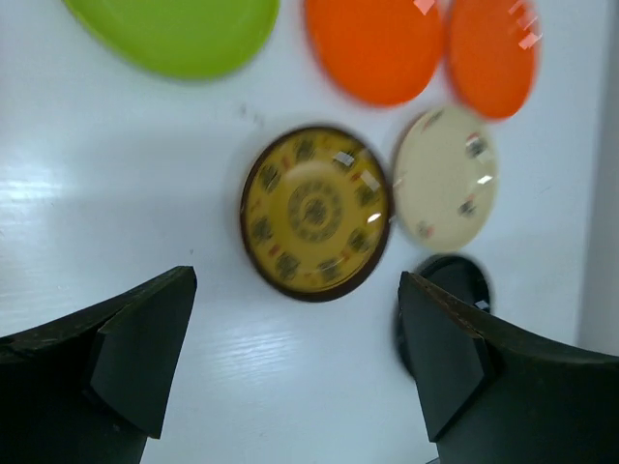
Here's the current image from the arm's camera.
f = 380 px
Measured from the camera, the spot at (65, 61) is 23 centimeters away.
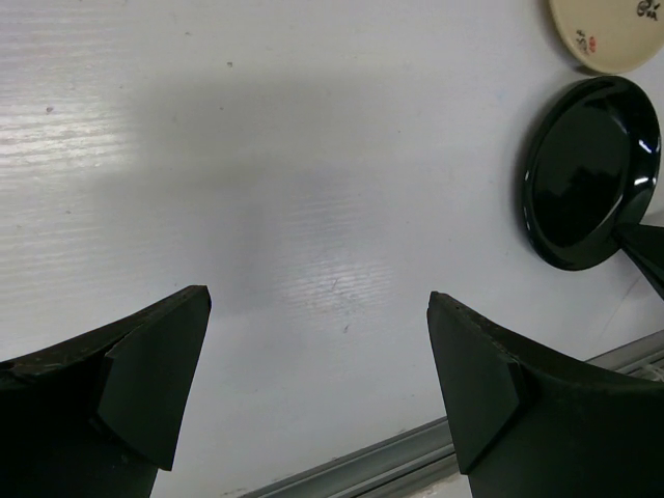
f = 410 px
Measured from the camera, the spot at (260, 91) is 22 centimeters away.
